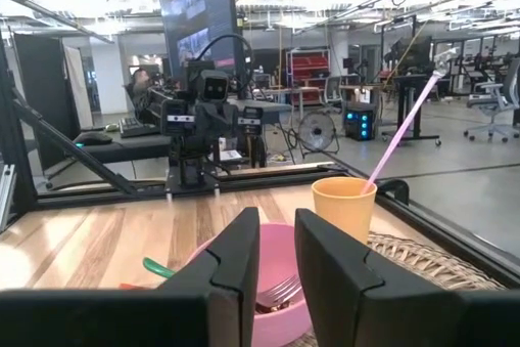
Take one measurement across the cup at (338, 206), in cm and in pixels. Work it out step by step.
Physical size ≈ 7.1 cm
Opposite edges: (315, 202), (372, 213)
Size in the image = √((372 − 315)² + (213 − 202)²) = 58 px
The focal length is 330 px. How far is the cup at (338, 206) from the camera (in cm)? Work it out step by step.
Depth = focal length × physical size ÷ size in the image = 330 × 7.1 ÷ 58 = 40.4 cm
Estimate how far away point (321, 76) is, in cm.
515.6
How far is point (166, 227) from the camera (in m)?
0.60
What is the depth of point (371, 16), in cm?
518.6
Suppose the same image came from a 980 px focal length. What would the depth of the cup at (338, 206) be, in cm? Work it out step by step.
Depth = focal length × physical size ÷ size in the image = 980 × 7.1 ÷ 58 = 120.0 cm
